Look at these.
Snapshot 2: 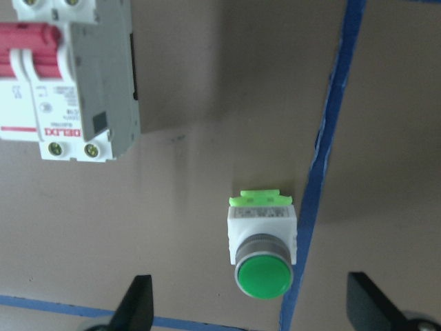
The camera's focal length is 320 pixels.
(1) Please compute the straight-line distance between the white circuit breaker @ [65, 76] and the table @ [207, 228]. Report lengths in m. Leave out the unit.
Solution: 0.130
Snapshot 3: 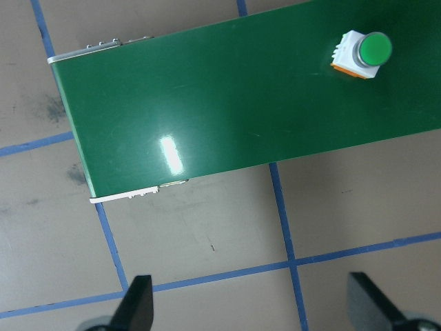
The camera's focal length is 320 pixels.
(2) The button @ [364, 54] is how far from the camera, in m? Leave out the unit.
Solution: 0.286
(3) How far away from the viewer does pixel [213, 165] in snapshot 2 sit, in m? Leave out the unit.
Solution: 0.195
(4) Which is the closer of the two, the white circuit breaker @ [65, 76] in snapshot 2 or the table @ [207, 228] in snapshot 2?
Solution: white circuit breaker
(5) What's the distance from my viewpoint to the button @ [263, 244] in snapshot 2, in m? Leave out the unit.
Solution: 0.150
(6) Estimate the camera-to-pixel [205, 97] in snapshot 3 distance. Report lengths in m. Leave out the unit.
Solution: 0.332
